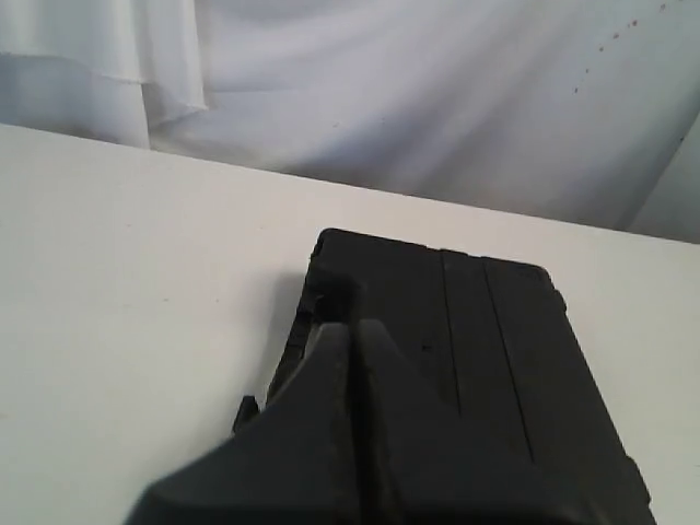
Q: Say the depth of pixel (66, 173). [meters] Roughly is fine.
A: Roughly 0.63 m.
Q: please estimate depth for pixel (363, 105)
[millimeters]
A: I'd say 818 mm.
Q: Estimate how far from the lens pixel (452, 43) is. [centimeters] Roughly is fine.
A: Close to 77 cm.
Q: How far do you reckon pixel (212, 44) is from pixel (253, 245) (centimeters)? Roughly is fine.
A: approx 39 cm
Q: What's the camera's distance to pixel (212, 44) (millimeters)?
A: 793 mm or so.
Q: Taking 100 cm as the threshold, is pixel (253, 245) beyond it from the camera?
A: Nope.
